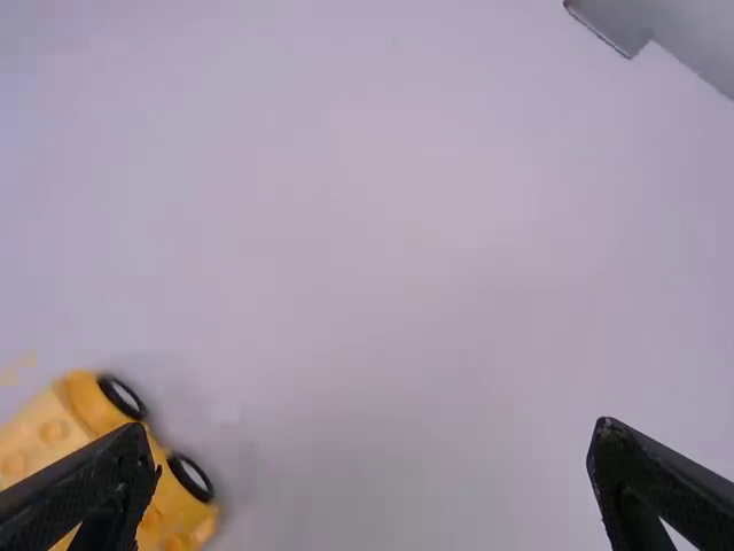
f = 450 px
Q1. left or right for the yellow car at x=85, y=404
A1. Pretty sure it's left.

Q2. How far is the yellow car at x=85, y=404 in front of your fingers, counting only the gripper's forward direction? No need to be exact.
A2. 7 cm from the fingertips.

